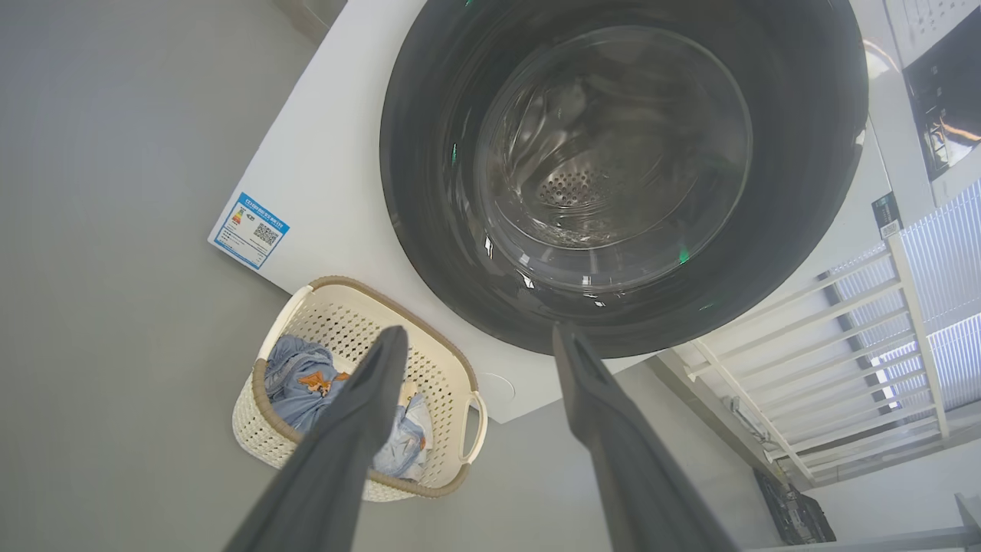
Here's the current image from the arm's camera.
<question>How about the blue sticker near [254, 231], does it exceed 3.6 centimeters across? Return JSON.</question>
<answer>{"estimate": true}</answer>
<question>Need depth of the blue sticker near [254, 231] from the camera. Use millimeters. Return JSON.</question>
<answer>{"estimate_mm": 475}</answer>
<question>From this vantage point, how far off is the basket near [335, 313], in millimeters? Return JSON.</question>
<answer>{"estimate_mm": 519}</answer>
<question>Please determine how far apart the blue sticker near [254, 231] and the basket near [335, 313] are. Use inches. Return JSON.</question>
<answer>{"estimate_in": 5.8}</answer>
